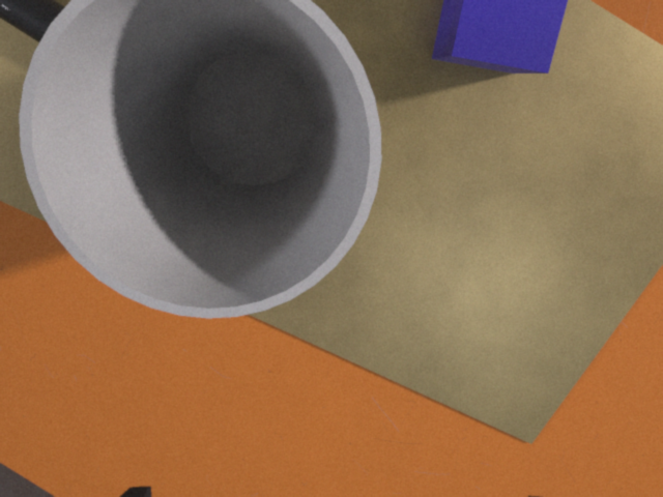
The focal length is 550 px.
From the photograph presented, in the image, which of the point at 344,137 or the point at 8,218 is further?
the point at 8,218

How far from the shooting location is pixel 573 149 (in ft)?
0.847

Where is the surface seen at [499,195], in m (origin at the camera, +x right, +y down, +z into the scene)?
(0.080, -0.025, 0.264)

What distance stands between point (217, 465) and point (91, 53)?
0.235 metres

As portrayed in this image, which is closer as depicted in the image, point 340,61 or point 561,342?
point 340,61

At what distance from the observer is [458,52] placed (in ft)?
0.682

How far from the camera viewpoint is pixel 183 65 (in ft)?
0.705

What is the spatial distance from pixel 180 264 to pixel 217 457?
6.84 inches

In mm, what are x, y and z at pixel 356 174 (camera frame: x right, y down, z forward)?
(7, -21, 157)

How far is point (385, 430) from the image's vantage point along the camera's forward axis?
30.4cm

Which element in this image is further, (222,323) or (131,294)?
(222,323)

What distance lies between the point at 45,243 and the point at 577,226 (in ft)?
0.849

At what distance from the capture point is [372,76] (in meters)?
0.246

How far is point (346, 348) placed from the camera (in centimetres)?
28.6

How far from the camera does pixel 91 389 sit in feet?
0.957

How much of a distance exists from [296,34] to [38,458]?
272 millimetres

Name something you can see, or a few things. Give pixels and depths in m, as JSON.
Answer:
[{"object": "block", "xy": [499, 34], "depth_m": 0.206}, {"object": "cup", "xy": [201, 148], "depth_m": 0.250}]

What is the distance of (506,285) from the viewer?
278 mm
